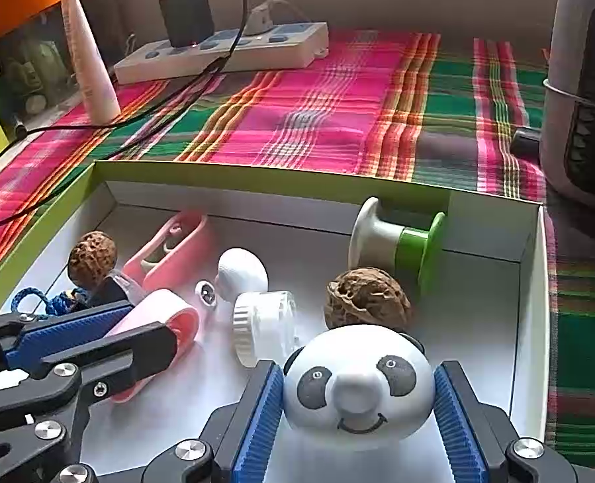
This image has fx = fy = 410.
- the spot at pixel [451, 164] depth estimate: 21.4 centimetres
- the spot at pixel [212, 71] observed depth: 37.9 centimetres
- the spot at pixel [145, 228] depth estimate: 22.1 centimetres
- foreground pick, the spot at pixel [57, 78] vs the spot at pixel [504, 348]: the spot at pixel [504, 348]
